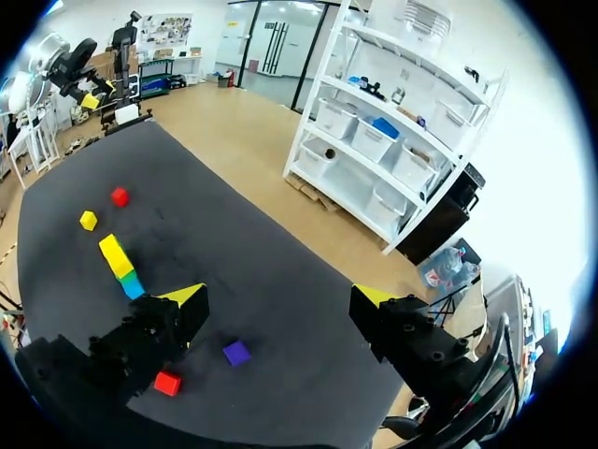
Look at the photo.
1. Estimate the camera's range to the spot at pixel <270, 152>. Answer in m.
roughly 1.97 m
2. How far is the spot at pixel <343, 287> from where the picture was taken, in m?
roughly 0.38 m
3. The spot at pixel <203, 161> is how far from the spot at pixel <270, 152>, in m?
roughly 0.70 m
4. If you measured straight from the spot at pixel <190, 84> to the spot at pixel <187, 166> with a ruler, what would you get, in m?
roughly 3.67 m
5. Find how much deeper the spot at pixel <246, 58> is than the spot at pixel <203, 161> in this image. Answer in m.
roughly 1.20 m
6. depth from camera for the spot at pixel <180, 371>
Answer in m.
roughly 0.20 m
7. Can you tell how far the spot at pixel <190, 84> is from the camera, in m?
roughly 2.79 m
